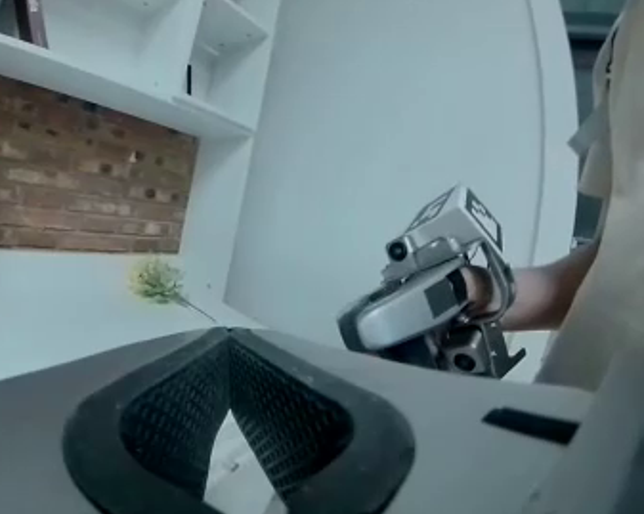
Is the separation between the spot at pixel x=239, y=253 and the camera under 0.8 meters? no
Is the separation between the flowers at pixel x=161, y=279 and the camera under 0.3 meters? no
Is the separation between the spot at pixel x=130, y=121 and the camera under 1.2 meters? yes
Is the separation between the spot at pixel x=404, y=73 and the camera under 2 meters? yes
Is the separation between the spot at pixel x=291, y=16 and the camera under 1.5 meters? yes
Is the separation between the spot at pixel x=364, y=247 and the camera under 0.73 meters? no
